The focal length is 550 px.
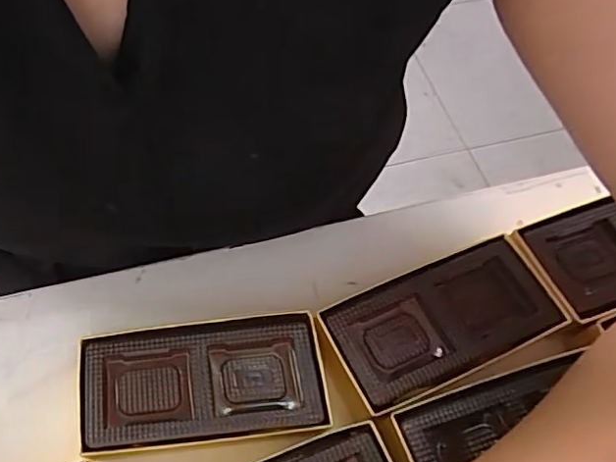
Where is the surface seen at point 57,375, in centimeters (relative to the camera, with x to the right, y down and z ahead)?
(-13.1, 7.6, 27.2)

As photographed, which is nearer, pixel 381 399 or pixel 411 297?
pixel 381 399

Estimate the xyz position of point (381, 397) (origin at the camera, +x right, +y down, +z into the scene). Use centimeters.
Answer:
(3.3, 7.8, 26.6)

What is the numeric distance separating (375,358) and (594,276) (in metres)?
0.140

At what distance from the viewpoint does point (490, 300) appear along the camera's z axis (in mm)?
301

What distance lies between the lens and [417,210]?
352 millimetres

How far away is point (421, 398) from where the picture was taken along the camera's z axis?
0.271m

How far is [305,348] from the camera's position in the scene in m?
0.269

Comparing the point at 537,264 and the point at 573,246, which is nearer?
the point at 537,264

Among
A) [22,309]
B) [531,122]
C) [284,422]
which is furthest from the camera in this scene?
[531,122]

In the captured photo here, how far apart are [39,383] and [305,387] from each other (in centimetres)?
13.8

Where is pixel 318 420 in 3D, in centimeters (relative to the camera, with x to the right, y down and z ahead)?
(0.4, 8.7, 25.5)

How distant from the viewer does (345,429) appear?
0.835 ft

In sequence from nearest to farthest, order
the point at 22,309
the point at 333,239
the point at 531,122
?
the point at 22,309 → the point at 333,239 → the point at 531,122

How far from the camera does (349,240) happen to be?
13.18 inches

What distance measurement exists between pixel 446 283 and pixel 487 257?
2.8 cm

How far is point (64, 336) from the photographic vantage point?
0.282 m

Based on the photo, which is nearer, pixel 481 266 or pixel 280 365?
pixel 280 365

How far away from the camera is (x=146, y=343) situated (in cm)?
26.3

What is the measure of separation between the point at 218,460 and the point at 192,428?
0.019m

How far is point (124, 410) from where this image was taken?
0.815 feet

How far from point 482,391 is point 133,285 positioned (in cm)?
18.8

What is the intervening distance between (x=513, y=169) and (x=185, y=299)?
3.744 feet
